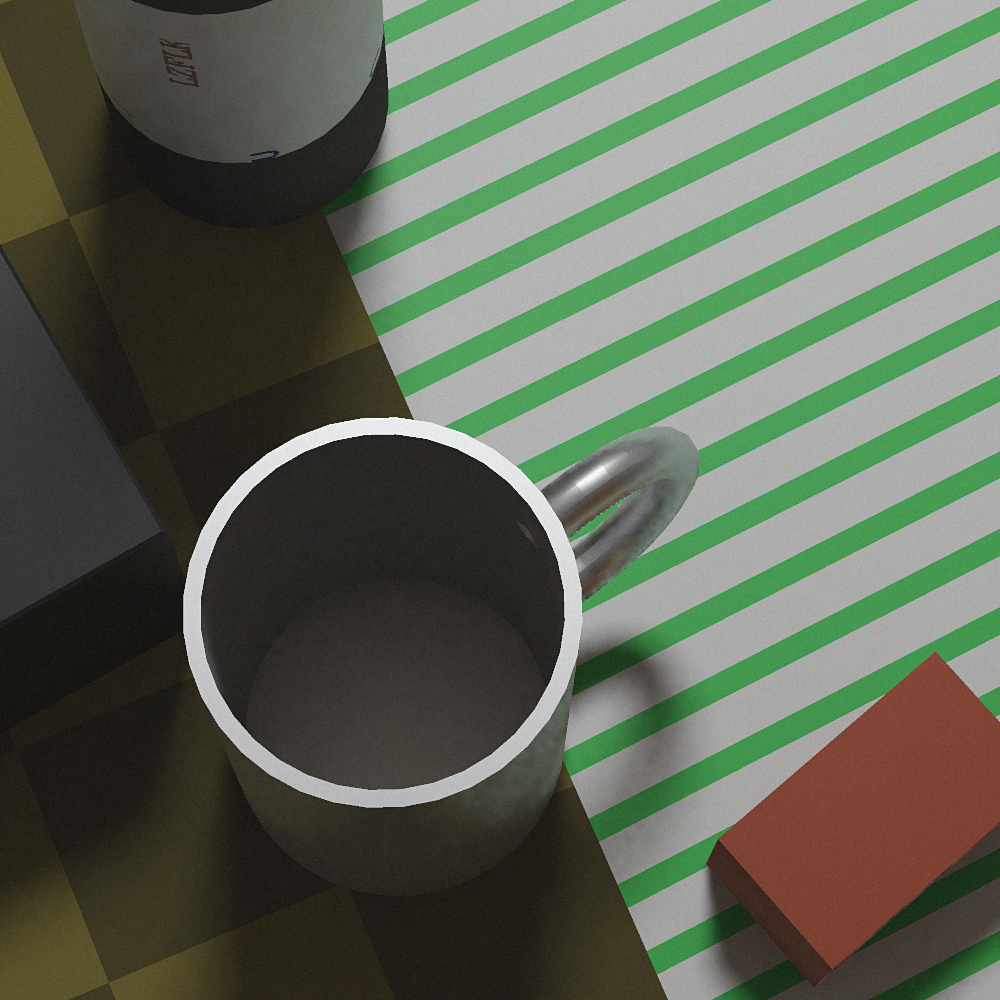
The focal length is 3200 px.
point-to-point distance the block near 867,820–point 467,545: 9.4 cm
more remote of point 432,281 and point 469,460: point 432,281
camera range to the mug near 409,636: 65.7 cm
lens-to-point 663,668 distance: 66.0 cm
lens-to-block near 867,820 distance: 61.8 cm
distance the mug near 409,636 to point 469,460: 10.7 cm
